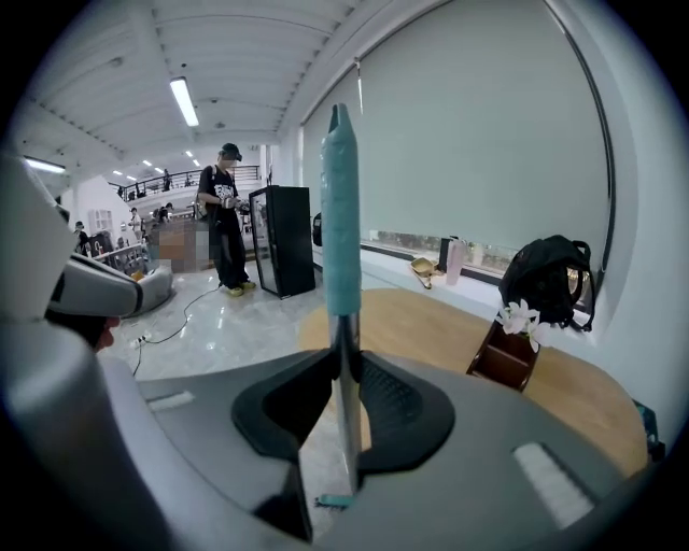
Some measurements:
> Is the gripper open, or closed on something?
Closed on an object.
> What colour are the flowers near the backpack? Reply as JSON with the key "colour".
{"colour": "white"}
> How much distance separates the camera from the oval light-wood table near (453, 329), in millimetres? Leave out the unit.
393
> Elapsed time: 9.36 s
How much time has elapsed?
9.36 s
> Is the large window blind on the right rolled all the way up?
No, it's down.
